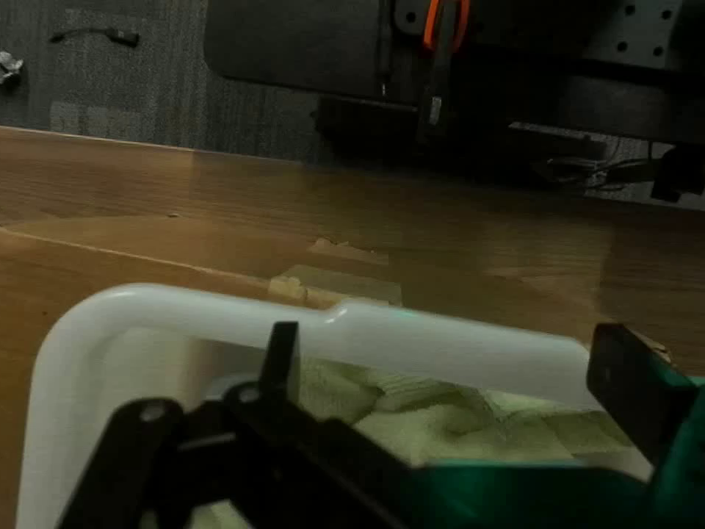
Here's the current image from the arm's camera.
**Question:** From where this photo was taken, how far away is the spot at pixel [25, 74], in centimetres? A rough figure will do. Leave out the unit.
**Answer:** 126

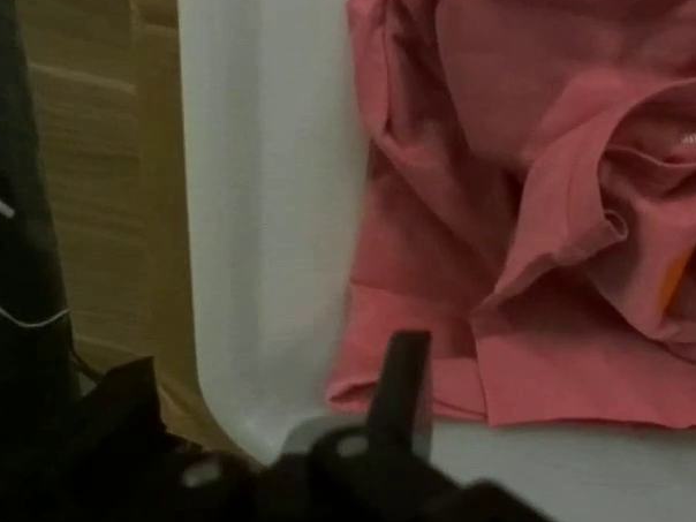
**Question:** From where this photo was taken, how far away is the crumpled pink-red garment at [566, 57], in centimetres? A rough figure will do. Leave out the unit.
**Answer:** 28

